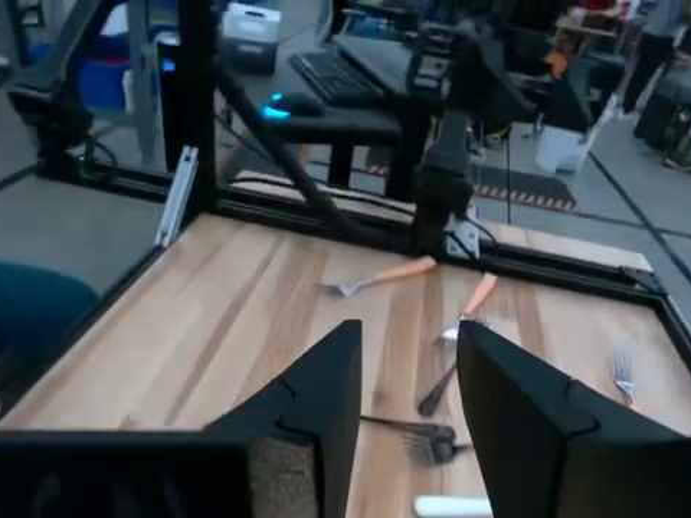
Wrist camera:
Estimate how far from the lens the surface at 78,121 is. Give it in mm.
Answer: Approximately 738 mm
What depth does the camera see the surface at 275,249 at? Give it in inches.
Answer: Approximately 27.7 in
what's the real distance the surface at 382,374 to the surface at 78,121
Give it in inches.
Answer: Approximately 24.0 in
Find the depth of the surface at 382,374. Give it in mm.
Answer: Approximately 525 mm
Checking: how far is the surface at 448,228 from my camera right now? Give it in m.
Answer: Approximately 0.711 m
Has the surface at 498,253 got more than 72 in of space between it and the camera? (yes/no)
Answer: No
